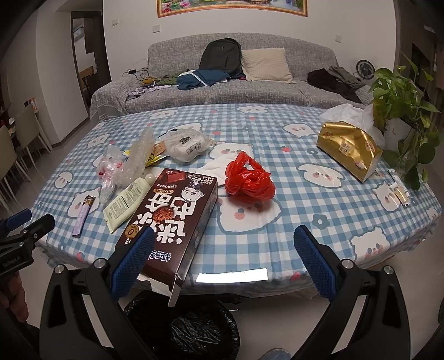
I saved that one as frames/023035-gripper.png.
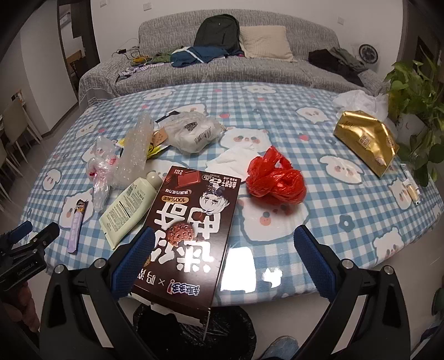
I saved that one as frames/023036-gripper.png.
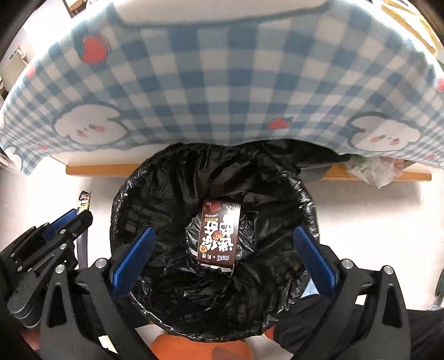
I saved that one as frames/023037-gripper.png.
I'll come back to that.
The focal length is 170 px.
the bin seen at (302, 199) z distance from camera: 19.6cm
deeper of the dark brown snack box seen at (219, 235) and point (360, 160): the dark brown snack box seen at (219, 235)
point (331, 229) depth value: 42.8cm
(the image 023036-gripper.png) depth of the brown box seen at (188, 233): 16.0cm
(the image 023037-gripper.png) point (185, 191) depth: 30.5cm
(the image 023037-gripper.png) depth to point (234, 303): 22.5cm
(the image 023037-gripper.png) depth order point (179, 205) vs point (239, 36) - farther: point (179, 205)
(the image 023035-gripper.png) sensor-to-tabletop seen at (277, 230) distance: 23.3cm
